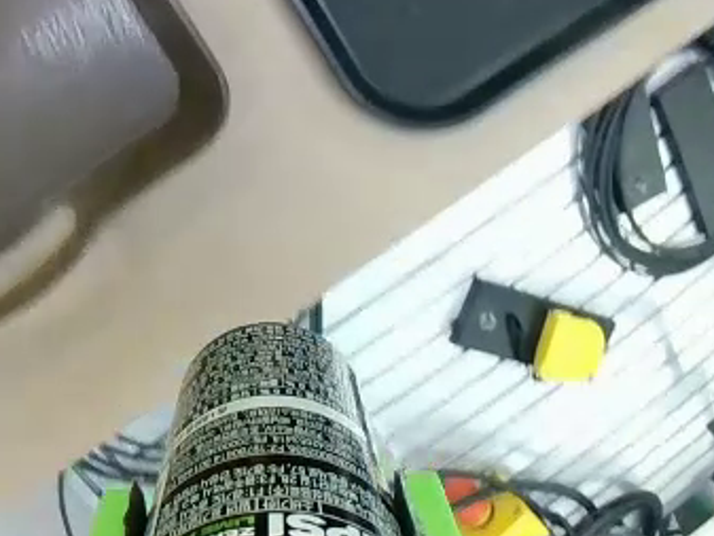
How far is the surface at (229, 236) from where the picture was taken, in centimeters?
I'd estimate 41.2 centimeters.
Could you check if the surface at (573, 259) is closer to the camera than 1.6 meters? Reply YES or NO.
YES
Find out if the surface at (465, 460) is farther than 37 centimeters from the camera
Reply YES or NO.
YES
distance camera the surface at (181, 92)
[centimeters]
I'd say 37.5 centimeters.
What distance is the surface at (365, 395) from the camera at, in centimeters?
The camera is 63.9 centimeters from the surface at (365, 395).
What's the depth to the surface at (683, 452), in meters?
The depth is 0.784 meters.
